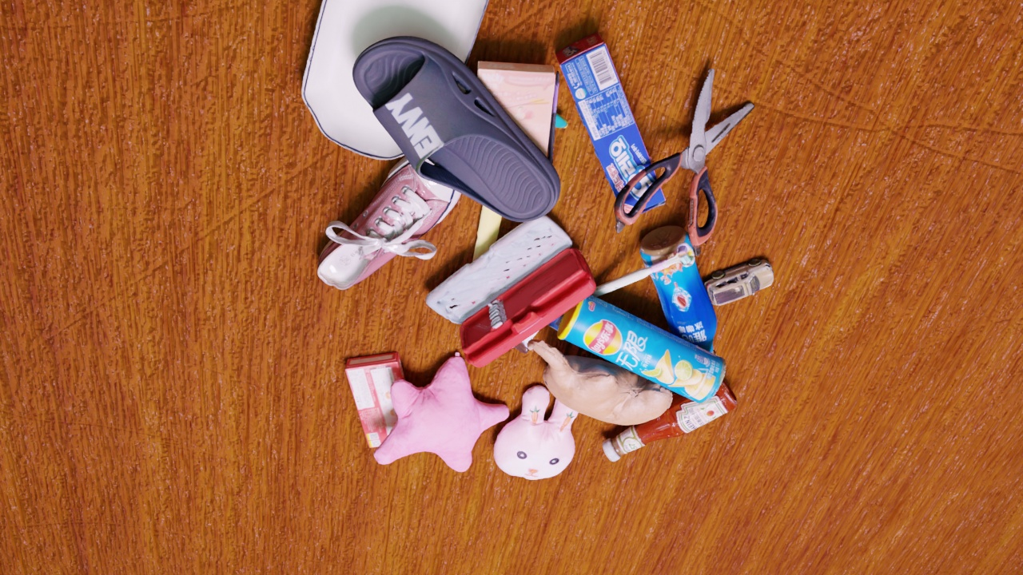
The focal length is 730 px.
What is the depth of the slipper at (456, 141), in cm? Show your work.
Opposite edges: (377, 41), (533, 219)
Physical span across the view ≈ 25.4 cm
Span in pixels = √((533 − 377)² + (219 − 41)²) = 237 px
Depth = focal length × physical span ÷ span in pixels = 730 × 25.4 ÷ 237 = 78.2 cm
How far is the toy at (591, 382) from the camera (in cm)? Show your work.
Opposite edges: (527, 346), (672, 400)
Physical span across the view ≈ 21.2 cm
Span in pixels = √((672 − 527)² + (400 − 346)²) = 155 px
Depth = focal length × physical span ÷ span in pixels = 730 × 21.2 ÷ 155 = 99.8 cm
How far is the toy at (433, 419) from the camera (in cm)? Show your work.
Opposite edges: (375, 459), (509, 411)
Physical span across the view ≈ 20.3 cm
Span in pixels = √((509 − 375)² + (459 − 411)²) = 142 px
Depth = focal length × physical span ÷ span in pixels = 730 × 20.3 ÷ 142 = 104.4 cm
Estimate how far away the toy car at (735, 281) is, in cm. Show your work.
Opposite edges: (707, 292), (773, 270)
Physical span across the view ≈ 9.2 cm
Span in pixels = √((773 − 707)² + (292 − 270)²) = 70 px
Depth = focal length × physical span ÷ span in pixels = 730 × 9.2 ÷ 70 = 95.9 cm
